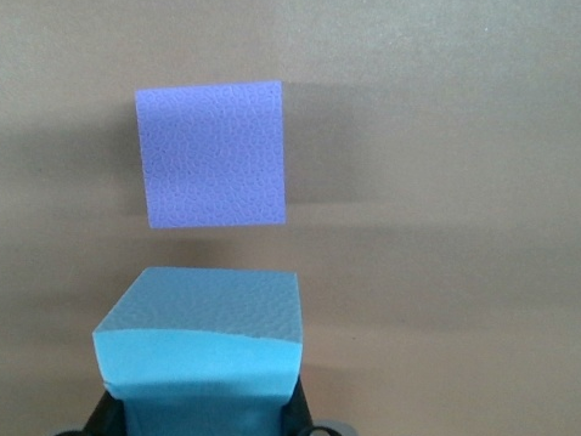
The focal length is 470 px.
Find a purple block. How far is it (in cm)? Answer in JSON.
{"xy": [212, 139], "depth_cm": 19.1}
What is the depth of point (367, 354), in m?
0.284
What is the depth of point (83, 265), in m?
0.283
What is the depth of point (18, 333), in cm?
30.2
